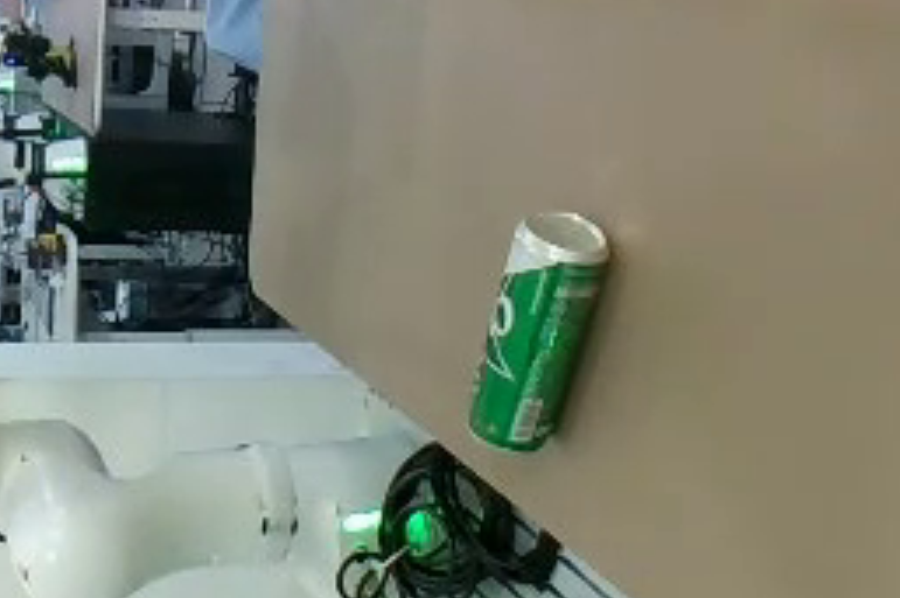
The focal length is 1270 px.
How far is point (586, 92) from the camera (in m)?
0.686
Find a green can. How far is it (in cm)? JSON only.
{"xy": [555, 274], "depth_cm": 66.3}
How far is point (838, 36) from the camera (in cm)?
48.9
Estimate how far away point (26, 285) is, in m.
3.017
